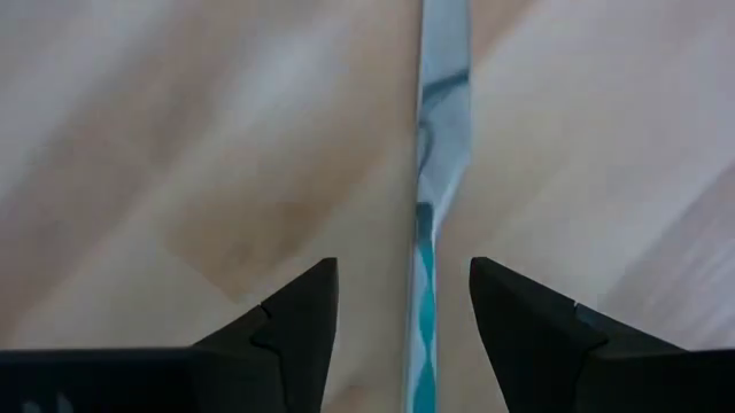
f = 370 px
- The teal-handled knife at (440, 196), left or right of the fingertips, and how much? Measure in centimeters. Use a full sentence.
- The side offset from the fingertips to the teal-handled knife at (440, 196) works out to 1.3 cm right.
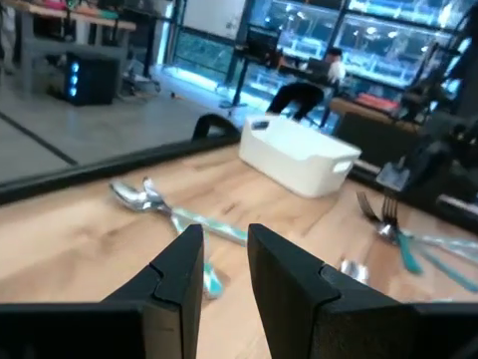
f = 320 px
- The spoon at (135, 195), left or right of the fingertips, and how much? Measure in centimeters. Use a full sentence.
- The side offset from the fingertips to the spoon at (135, 195) works out to 8.4 cm left.
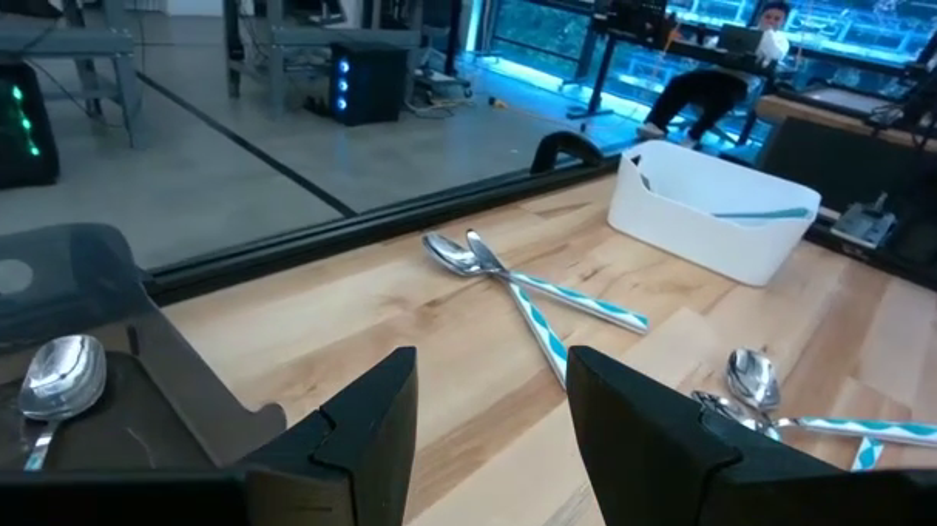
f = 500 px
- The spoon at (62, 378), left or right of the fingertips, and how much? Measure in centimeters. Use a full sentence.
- The side offset from the fingertips to the spoon at (62, 378) works out to 20.9 cm left.
